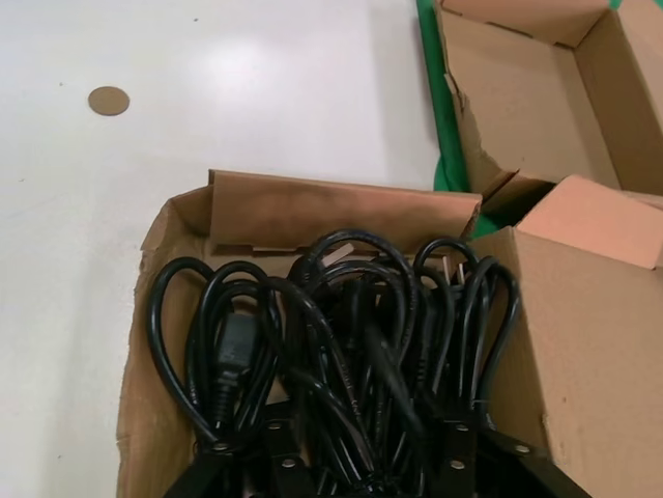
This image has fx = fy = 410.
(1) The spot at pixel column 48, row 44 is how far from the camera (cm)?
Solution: 29.0 centimeters
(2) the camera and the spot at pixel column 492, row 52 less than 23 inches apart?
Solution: yes
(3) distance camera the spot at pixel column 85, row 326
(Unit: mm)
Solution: 227 millimeters
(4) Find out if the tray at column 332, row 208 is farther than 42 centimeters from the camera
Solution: no
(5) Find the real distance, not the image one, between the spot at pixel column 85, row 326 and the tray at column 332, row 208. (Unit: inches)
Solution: 6.2 inches
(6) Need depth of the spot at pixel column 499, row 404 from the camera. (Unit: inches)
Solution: 10.0 inches
